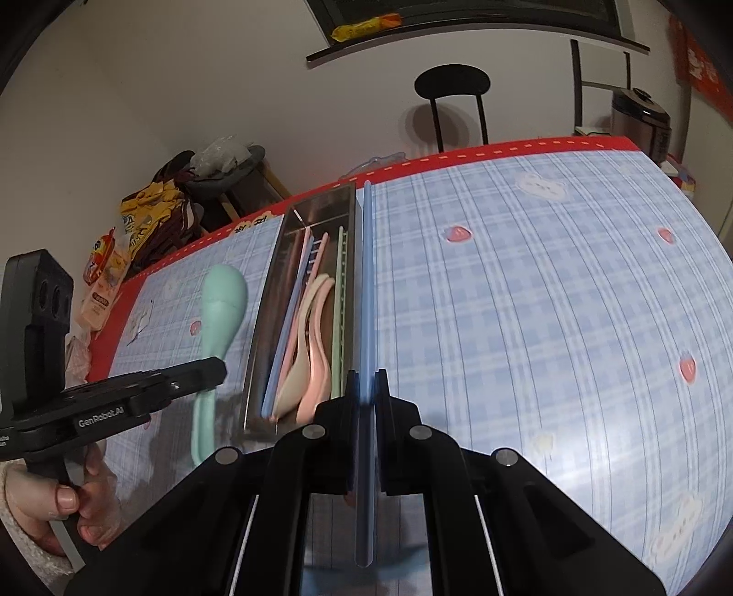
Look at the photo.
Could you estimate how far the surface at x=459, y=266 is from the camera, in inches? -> 9.9
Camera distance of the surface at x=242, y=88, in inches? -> 30.5
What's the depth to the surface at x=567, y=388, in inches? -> 6.3
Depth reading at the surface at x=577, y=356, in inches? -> 6.6
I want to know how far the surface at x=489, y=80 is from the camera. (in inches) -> 23.3
